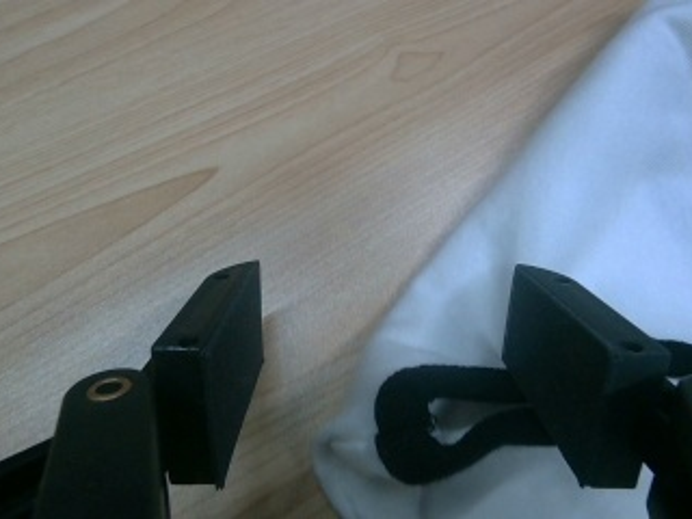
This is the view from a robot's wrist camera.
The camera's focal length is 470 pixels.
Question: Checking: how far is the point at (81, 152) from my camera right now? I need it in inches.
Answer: 5.1

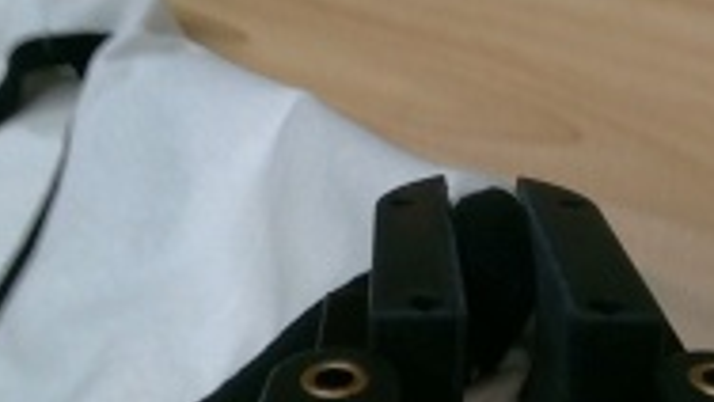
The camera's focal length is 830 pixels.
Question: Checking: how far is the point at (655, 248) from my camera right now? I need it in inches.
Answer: 6.1

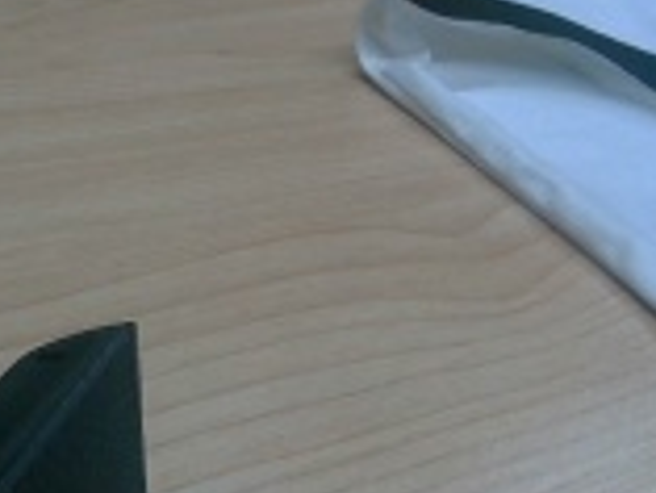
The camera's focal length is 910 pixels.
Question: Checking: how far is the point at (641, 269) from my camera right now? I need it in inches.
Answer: 8.1

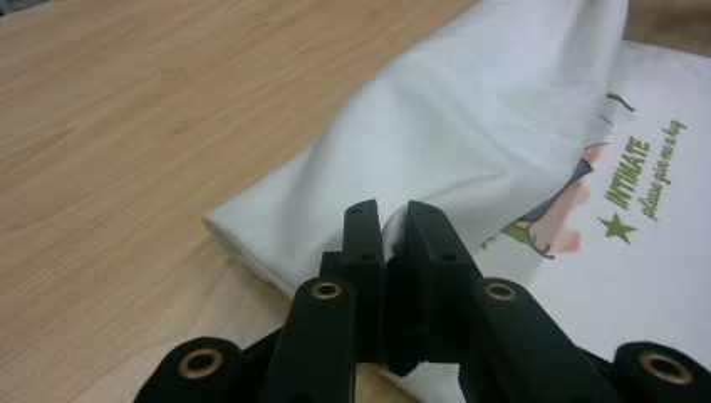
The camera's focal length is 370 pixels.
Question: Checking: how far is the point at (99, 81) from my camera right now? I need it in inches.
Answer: 10.1

